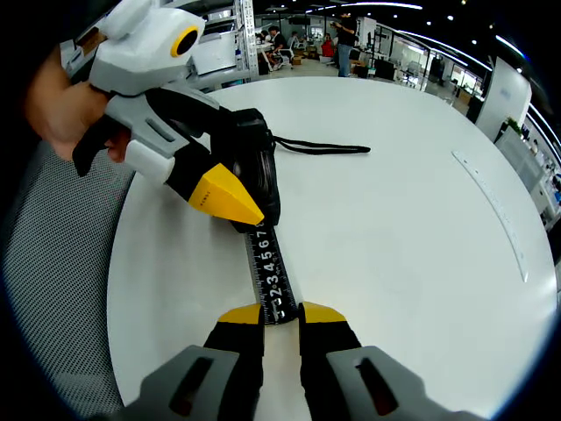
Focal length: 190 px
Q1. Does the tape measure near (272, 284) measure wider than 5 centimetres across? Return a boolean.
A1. False

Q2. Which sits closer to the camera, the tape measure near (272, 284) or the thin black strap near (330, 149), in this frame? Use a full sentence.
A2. Out of the tape measure near (272, 284) and the thin black strap near (330, 149), closest to the camera is the tape measure.

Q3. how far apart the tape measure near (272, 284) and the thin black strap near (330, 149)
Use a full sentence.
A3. From the tape measure near (272, 284) to the thin black strap near (330, 149) it is 17.4 centimetres.

